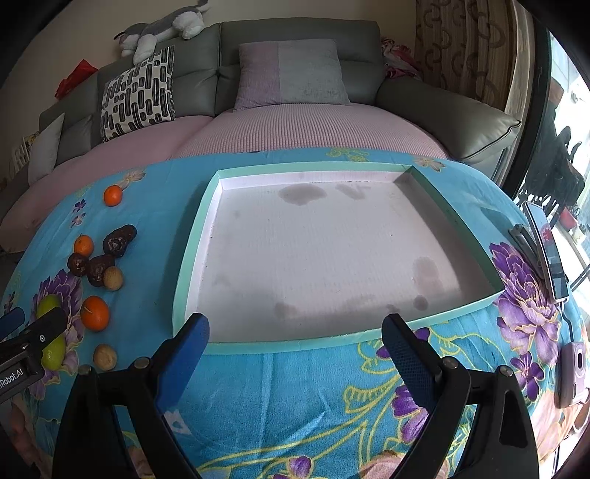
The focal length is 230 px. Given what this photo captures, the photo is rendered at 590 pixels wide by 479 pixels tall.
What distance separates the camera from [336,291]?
0.18 m

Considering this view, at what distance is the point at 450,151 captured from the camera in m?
0.44

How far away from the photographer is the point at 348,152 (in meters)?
0.37

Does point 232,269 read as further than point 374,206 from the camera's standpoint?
No

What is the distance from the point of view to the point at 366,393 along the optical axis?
0.13m

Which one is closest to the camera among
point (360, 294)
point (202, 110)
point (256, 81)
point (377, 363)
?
point (377, 363)

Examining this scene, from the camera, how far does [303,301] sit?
17.8 cm

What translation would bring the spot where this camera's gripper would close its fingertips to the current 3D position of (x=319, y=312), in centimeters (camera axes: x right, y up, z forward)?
(1.8, -1.0, 4.2)

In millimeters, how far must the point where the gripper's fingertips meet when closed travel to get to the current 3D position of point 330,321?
48

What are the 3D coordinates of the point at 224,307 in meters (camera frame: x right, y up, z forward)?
(-0.057, -0.044, 0.175)

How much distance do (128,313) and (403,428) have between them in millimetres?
246

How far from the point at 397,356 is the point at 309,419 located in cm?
7.7

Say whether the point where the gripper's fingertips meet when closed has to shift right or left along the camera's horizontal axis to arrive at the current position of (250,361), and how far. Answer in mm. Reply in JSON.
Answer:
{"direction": "left", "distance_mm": 32}

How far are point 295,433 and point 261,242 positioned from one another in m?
0.17

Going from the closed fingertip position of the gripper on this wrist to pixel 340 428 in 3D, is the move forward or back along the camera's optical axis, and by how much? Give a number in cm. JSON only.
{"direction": "back", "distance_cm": 1.8}

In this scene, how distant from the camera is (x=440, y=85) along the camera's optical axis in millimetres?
731

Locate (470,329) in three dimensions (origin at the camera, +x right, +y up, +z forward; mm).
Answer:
(158, -68, 148)

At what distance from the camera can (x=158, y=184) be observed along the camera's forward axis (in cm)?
31.7

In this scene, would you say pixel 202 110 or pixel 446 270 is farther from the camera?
pixel 202 110

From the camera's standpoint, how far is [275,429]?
11.2cm

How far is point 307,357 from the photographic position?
0.15m

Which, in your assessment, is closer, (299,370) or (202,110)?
(299,370)

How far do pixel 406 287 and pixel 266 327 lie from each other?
0.411 ft

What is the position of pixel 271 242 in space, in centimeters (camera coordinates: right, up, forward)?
(-2.2, 1.1, 22.1)

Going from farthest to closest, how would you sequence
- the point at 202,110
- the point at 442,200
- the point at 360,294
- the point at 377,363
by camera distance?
1. the point at 202,110
2. the point at 442,200
3. the point at 360,294
4. the point at 377,363

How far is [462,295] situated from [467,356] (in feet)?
0.20

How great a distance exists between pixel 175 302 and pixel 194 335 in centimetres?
6.6
